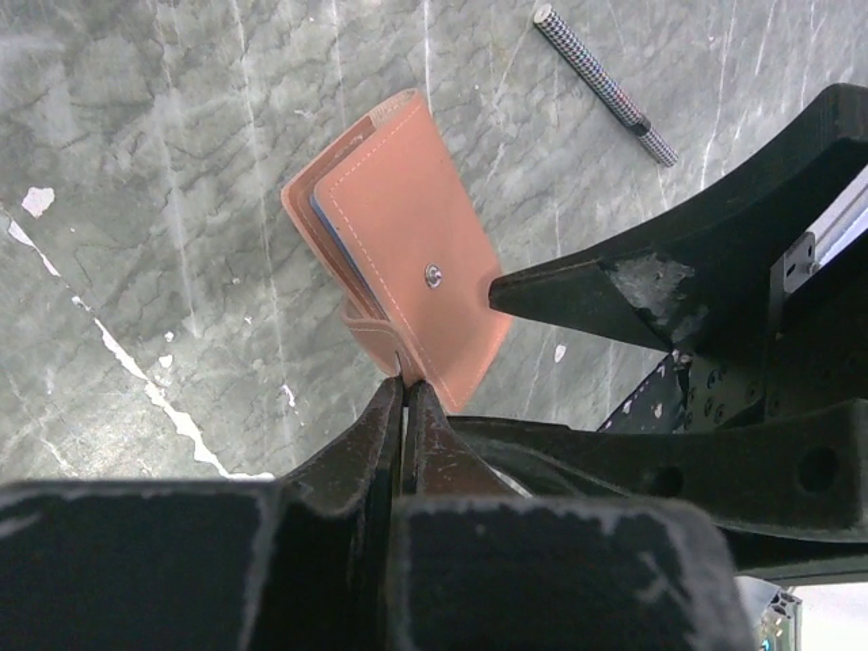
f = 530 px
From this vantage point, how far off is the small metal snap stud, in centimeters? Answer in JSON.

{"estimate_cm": 19.3}

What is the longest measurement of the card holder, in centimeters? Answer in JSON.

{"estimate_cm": 10.7}

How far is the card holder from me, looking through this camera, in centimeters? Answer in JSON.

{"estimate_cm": 17.3}

